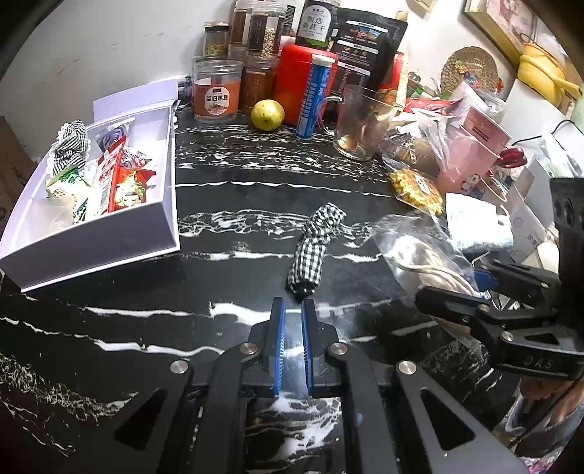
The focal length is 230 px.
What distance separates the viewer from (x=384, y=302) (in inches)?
7.42

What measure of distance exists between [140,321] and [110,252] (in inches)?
2.55

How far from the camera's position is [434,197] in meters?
0.272

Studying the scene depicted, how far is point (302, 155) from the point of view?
0.307 metres

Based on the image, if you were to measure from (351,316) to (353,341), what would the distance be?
2.2 cm

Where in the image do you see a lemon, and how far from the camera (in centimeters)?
[267,115], 30.1 centimeters

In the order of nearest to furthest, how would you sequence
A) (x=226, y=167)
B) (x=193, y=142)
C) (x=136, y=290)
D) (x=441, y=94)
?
1. (x=136, y=290)
2. (x=226, y=167)
3. (x=193, y=142)
4. (x=441, y=94)

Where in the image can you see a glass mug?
(361, 120)

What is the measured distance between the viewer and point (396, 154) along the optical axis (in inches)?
12.48

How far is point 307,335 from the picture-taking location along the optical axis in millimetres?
88

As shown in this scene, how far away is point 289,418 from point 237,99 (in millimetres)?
444

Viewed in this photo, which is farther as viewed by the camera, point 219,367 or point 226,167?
point 226,167

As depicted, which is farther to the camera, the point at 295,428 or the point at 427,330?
the point at 427,330

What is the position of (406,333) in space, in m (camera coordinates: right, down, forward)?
(0.104, 0.078, 0.172)

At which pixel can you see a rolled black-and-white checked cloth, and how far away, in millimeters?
(313, 244), 182 millimeters

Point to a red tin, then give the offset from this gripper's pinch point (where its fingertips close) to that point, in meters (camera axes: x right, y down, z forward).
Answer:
(299, 80), offset (0.014, -0.306, 0.161)

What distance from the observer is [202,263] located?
0.178m

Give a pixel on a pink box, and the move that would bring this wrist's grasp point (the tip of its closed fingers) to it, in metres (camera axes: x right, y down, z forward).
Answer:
[471,145], offset (0.263, -0.183, 0.092)

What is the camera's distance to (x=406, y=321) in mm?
179

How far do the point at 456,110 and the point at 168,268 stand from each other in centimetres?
55.8

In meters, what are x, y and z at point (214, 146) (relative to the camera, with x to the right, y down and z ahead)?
(-0.112, -0.146, 0.288)

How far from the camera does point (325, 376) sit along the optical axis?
0.067 m

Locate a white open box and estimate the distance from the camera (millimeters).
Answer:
(120, 233), 137 millimeters
